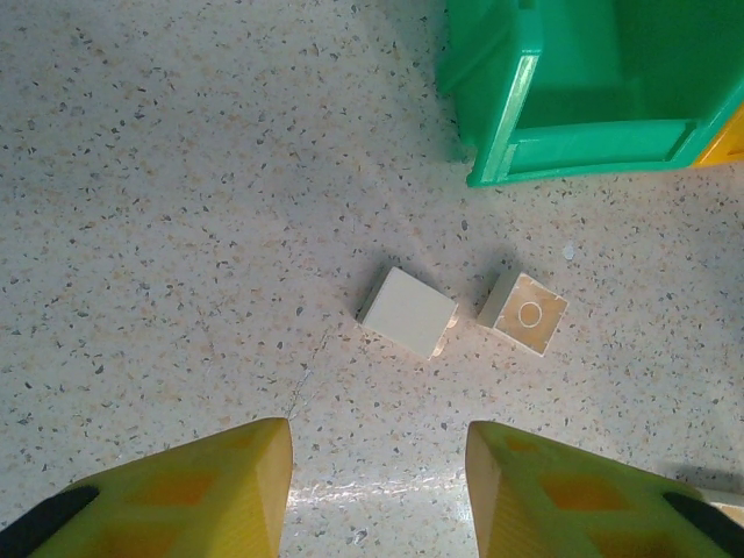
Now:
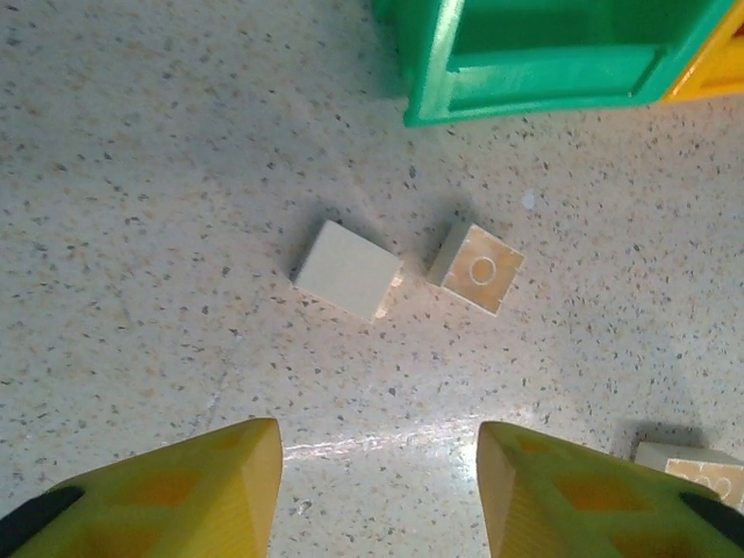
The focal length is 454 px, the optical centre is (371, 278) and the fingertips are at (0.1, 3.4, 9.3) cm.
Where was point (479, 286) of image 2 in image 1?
[527, 329]
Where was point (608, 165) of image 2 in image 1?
[640, 220]
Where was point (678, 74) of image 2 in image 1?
[707, 143]
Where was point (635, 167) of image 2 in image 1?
[665, 223]
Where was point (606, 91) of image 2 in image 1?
[642, 157]
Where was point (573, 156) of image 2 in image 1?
[608, 212]
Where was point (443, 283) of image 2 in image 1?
[495, 324]
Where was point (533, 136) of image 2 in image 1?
[571, 194]
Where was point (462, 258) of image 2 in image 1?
[511, 302]
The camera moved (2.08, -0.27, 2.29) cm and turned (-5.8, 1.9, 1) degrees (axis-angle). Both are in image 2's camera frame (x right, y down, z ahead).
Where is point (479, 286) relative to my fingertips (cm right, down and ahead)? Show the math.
Same point in image 1: (527, 329)
Lens distortion: small
With the camera's turn undone = (527, 329) rotated by (5.8, -1.9, -1) degrees = (510, 280)
Parallax in x = 510 - 479 = 31 px
Pixels from centre = 510 - 371 = 139 px
Depth = (focal length * move right - pixels from centre * move ahead) / parallax = (454 * 2.08 - 139 * 2.29) / 31 = (944.32 - 318.31) / 31 = 626.01 / 31 = 20.2 cm
Right of the camera = (x - centre x) * depth / focal length = (479 - 371) * 20.2 / 454 = 4.8 cm
Down from the camera = (y - centre y) * depth / focal length = (286 - 278) * 20.2 / 454 = 0.4 cm
Offset = (right, down, depth) - fingertips = (4.8, 0.4, 20.2) - (0.1, 3.4, 9.3) = (4.7, -3.0, 10.9) cm
Between the fingers? no
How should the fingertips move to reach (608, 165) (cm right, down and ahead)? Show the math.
Same point in image 1: (640, 220)
Lens distortion: small
With the camera's turn undone = (640, 220) rotated by (5.8, -1.9, -1) degrees = (623, 169)
Parallax in x = 623 - 608 = 15 px
Pixels from centre = 623 - 371 = 252 px
Depth = (focal length * move right - pixels from centre * move ahead) / parallax = (454 * 2.08 - 252 * 2.29) / 15 = (944.32 - 577.08) / 15 = 367.24 / 15 = 24.5 cm
Right of the camera: about 12.9 cm
Down from the camera: about -6.2 cm
Offset = (right, down, depth) - fingertips = (12.9, -6.2, 24.5) - (0.1, 3.4, 9.3) = (12.8, -9.6, 15.2) cm
Between the fingers? no
